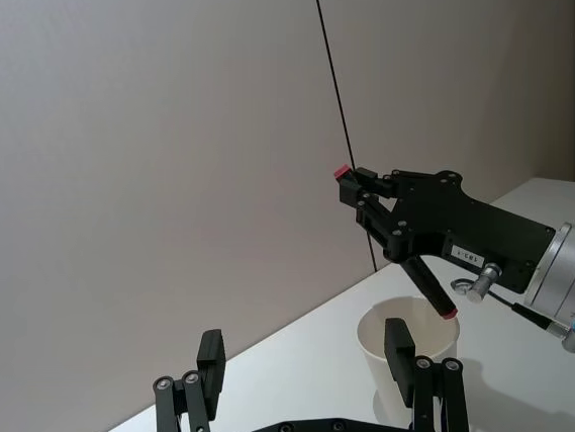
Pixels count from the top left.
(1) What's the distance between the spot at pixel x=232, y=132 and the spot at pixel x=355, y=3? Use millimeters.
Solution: 241 millimetres.
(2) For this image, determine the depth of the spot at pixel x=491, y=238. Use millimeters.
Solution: 240 millimetres.
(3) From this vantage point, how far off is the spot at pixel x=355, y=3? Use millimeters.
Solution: 518 millimetres.
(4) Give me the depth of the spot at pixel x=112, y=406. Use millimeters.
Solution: 480 millimetres.
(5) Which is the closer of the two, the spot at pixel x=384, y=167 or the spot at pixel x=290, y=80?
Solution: The spot at pixel x=290, y=80.
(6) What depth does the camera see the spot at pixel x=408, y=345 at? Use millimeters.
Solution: 163 millimetres.
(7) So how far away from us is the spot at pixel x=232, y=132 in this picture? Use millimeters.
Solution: 481 millimetres.
